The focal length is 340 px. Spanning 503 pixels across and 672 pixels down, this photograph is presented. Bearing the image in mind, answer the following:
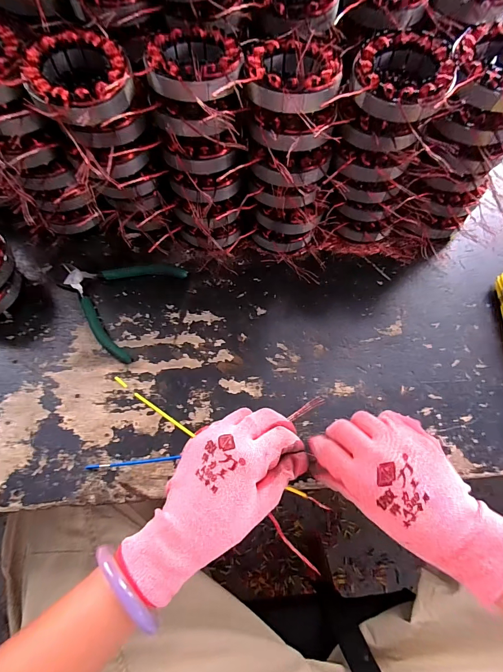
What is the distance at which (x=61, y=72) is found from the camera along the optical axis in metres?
0.31

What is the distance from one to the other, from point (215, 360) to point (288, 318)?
0.10 meters

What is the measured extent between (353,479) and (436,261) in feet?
1.07

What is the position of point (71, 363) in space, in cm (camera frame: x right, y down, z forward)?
(-19.4, 3.0, 36.7)

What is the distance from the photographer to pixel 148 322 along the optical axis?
39.4 cm

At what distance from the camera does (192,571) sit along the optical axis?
0.23 meters

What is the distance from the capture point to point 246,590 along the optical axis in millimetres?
744

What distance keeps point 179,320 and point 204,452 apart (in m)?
0.18

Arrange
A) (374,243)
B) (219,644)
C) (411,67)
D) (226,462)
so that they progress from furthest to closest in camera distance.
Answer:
(374,243) → (219,644) → (411,67) → (226,462)

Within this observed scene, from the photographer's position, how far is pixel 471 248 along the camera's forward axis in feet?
1.47

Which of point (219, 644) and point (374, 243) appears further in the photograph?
point (374, 243)

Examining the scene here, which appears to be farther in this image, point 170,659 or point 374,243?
point 374,243

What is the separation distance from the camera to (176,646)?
0.35 m

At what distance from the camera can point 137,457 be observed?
1.072 ft

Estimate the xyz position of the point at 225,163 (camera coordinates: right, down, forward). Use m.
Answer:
(-0.027, -0.182, 0.357)

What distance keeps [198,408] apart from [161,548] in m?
0.14

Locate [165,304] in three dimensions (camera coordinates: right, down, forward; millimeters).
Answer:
(-103, -38, 405)

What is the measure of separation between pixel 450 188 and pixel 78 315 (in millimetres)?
458

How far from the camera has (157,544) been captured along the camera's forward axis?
0.23m

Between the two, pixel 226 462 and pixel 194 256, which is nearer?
pixel 226 462

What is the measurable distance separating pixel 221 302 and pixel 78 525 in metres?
0.31

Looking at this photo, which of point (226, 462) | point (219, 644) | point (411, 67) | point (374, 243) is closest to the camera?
point (226, 462)

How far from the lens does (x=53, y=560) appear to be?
0.38 metres
